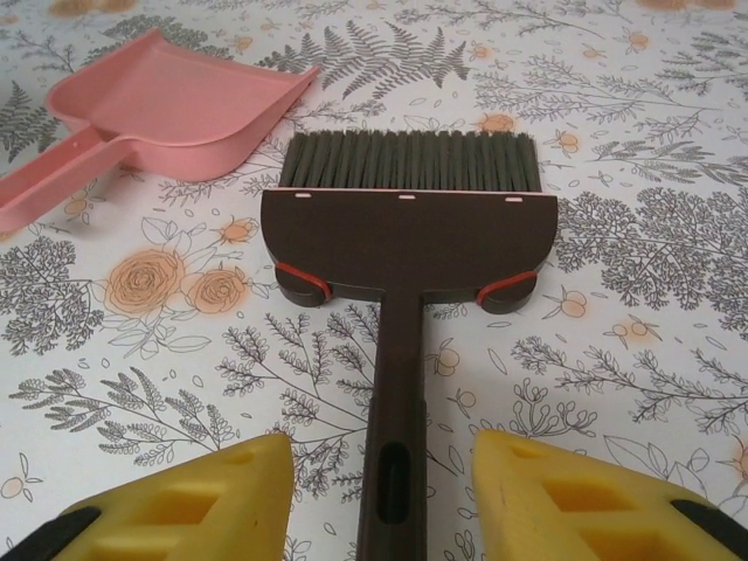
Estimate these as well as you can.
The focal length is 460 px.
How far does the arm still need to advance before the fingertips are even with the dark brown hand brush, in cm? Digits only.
14.1
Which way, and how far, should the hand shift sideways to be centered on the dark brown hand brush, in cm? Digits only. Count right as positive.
0.9
